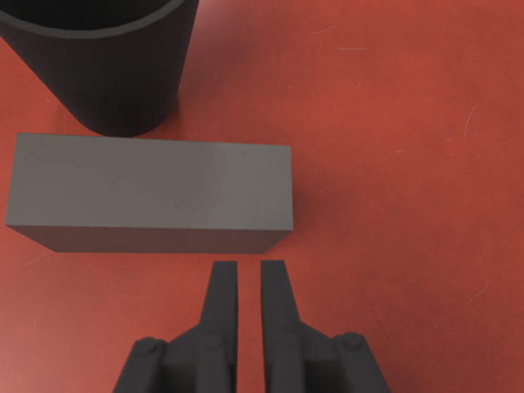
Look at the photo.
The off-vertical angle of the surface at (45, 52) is 7 deg.
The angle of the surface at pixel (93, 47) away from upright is 7 deg.
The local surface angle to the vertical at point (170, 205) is 90 deg.
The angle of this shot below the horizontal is 72 deg.
